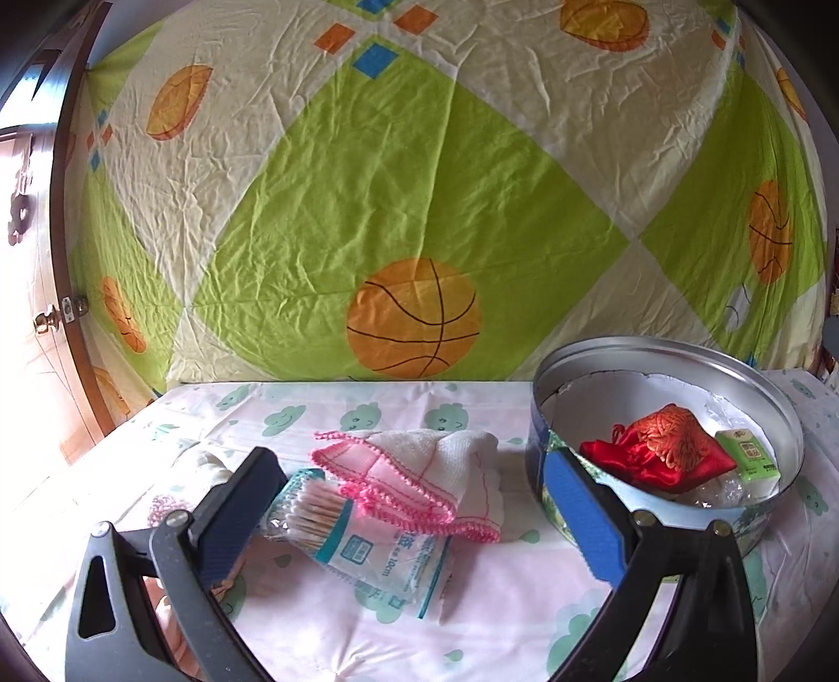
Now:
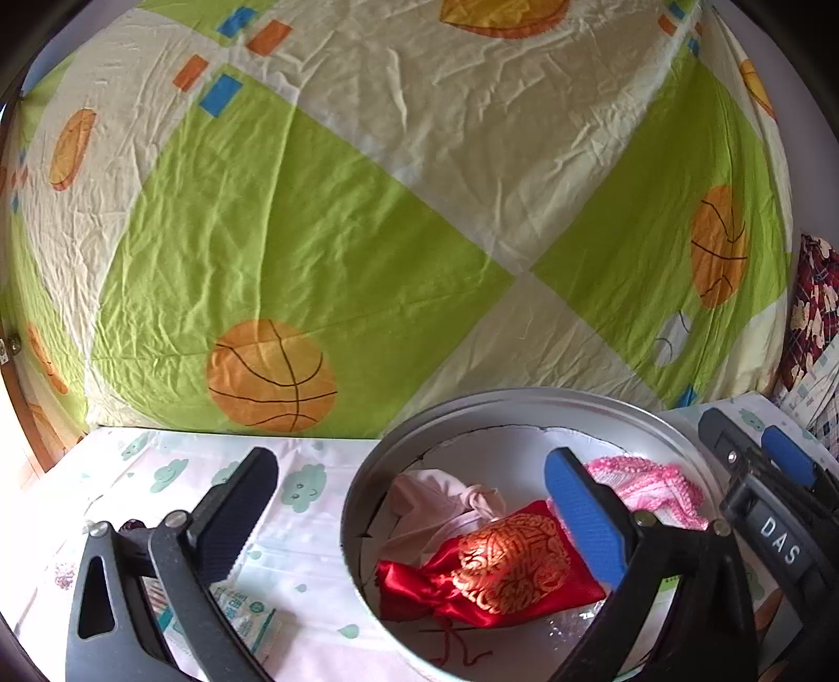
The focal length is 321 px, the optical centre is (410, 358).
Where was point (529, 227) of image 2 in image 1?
[639, 202]
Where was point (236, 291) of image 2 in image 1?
[397, 231]
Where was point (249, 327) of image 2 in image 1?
[407, 265]
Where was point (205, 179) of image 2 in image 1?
[366, 129]
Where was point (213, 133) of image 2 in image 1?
[372, 91]
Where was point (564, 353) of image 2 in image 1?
[659, 312]
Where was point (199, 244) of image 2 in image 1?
[357, 186]
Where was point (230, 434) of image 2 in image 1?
[351, 381]
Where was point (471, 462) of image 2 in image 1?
[597, 397]
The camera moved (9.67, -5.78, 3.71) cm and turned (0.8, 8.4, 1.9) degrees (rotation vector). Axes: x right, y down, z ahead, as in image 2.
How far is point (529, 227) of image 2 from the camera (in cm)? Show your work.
Same point in image 1: (639, 202)
Lens distortion: too large to triangulate
Depth ≈ 24.1 cm
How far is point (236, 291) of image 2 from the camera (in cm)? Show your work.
Same point in image 1: (397, 231)
Lens distortion: too large to triangulate
Depth ≈ 25.3 cm
